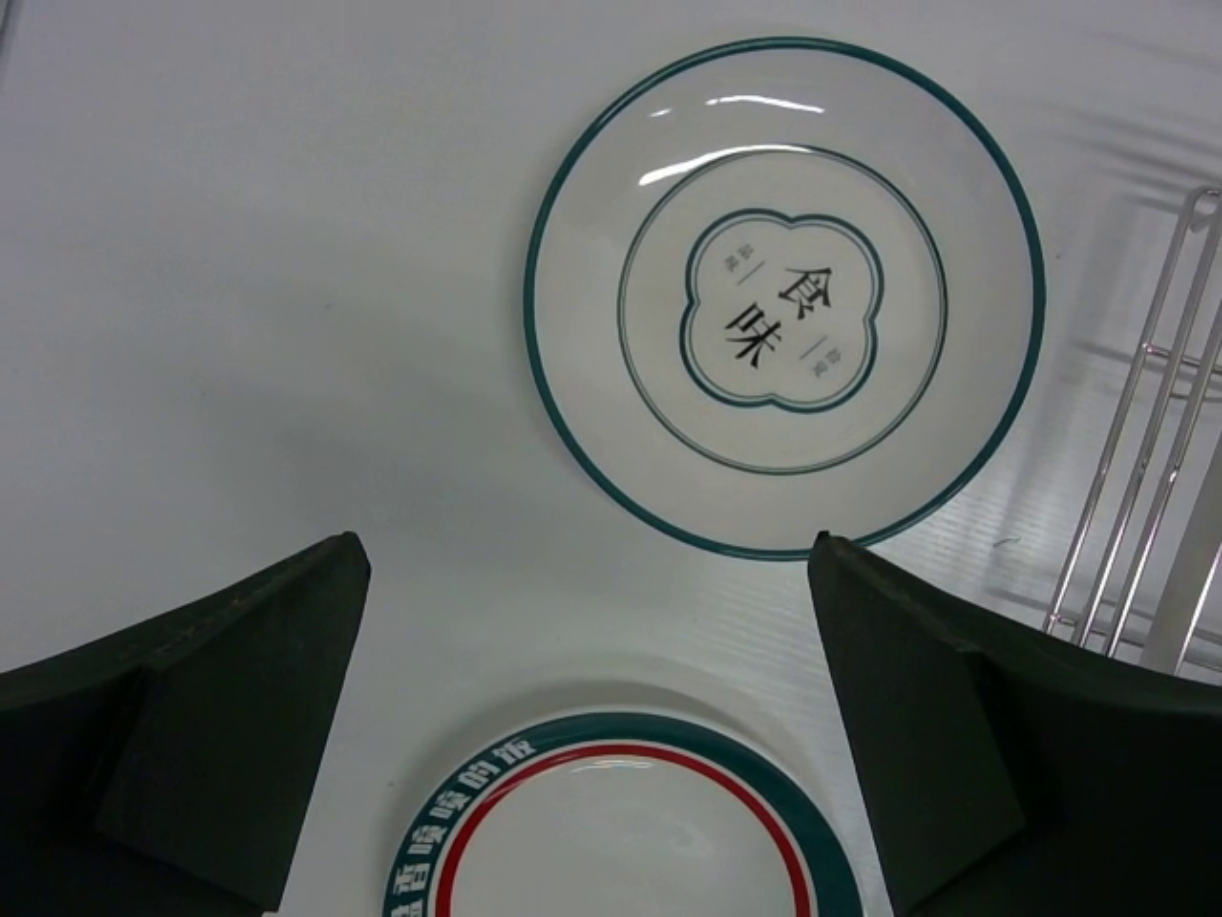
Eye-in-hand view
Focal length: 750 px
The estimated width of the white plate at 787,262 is 20.2 centimetres.
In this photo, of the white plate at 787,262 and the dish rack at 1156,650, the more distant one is the white plate.
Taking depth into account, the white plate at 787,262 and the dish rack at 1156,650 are 18.4 centimetres apart.
